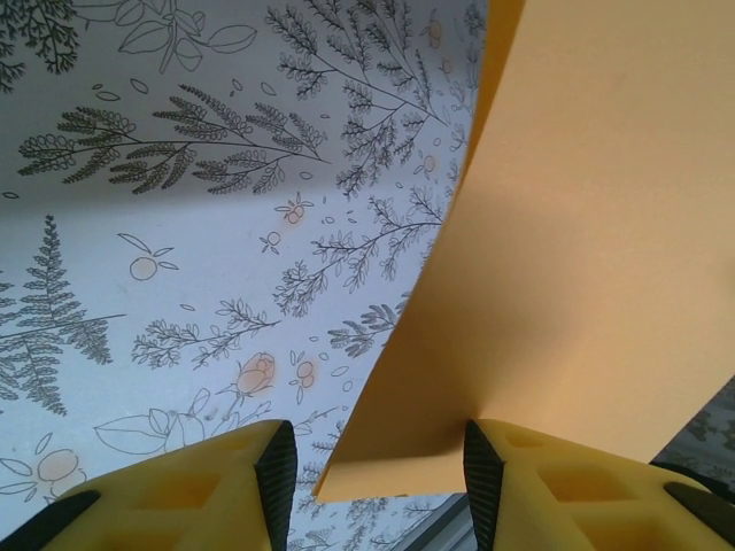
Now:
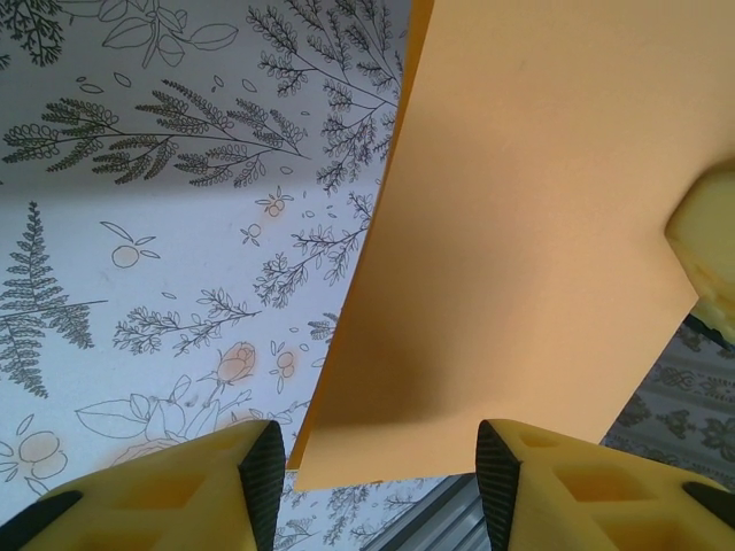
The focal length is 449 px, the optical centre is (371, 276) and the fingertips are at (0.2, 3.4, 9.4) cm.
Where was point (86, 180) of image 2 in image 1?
[103, 191]
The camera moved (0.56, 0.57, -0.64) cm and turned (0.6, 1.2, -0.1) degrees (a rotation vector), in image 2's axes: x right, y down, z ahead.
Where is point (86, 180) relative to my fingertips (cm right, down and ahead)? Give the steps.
Same point in image 1: (103, 191)
Lens distortion: small
Without the rotation = (103, 191) rotated by (-0.6, -1.2, 0.1) degrees = (91, 194)
Parallax in y = 194 - 180 = 14 px
Pixels from centre = 194 - 276 = -82 px
Depth = (focal length · move down - pixels from centre · move ahead) / parallax = (449 · 0.57 - (-82) · (-0.64)) / 14 = (255.93 - 52.48) / 14 = 203.45 / 14 = 14.5 cm
Right of the camera = (x - centre x) · depth / focal length = (86 - 371) · 14.5 / 449 = -9.2 cm
Down from the camera = (y - centre y) · depth / focal length = (180 - 276) · 14.5 / 449 = -3.1 cm
Offset = (right, down, depth) - fingertips = (-9.2, -3.1, 14.5) - (0.2, 3.4, 9.4) = (-9.4, -6.5, 5.1) cm
Is that point where the fingertips would close? no
